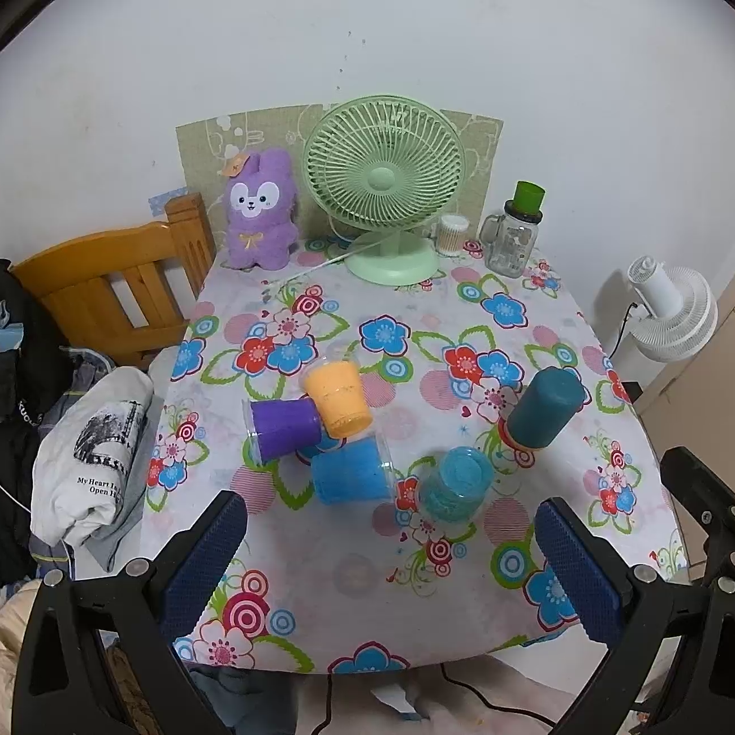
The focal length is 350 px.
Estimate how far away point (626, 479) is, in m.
0.394
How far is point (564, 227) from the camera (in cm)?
68.0
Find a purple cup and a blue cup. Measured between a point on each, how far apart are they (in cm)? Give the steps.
Purple cup: pixel (279, 427), depth ≈ 34.6 cm
Blue cup: pixel (358, 470), depth ≈ 32.3 cm
Offset across the image ≈ 9.2 cm
Depth offset = 34.6 − 32.3 = 2.3 cm
Straight-line distance = √(offset across the image² + depth offset²) = √(9.2² + 2.3²) = 9.5 cm
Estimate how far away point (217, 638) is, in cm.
26.0
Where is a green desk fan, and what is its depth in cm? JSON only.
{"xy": [383, 161], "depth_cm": 35.9}
